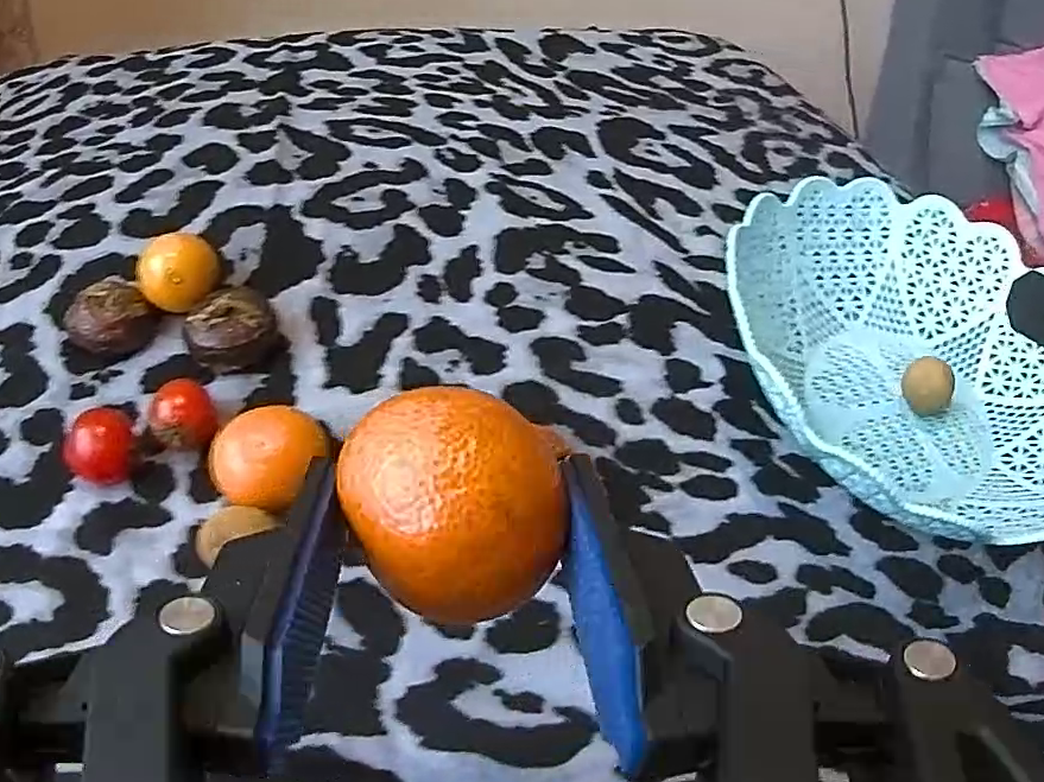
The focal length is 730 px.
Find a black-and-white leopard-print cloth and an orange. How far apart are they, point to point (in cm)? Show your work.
Black-and-white leopard-print cloth: pixel (500, 210), depth ~ 38.8 cm
Orange: pixel (454, 500), depth ~ 9.9 cm
Offset across the image ~ 7.6 cm
Depth offset = 38.8 - 9.9 = 28.9 cm
Distance = sqrt(offset across the image**2 + depth offset**2) = sqrt(7.6**2 + 28.9**2) = 29.9 cm
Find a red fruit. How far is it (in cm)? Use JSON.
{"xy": [97, 446], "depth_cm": 24.5}
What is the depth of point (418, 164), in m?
0.423
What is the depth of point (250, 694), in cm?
6.4
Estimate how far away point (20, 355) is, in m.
0.301
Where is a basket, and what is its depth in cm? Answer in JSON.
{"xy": [849, 280], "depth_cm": 33.9}
